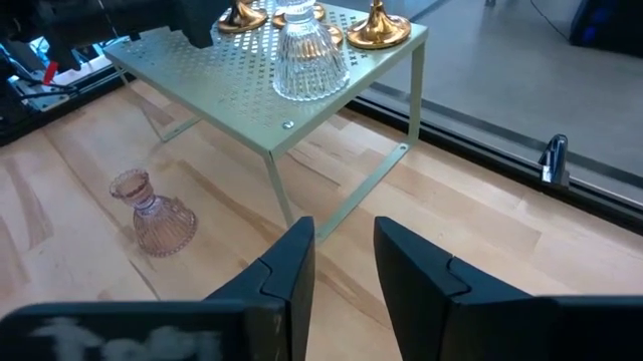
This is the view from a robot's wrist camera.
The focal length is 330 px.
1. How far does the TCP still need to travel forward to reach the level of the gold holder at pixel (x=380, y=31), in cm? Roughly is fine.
~26 cm
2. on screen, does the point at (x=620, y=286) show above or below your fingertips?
below
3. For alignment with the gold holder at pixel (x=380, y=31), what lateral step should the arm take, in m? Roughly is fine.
0.05 m right
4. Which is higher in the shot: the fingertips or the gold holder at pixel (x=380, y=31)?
the gold holder at pixel (x=380, y=31)
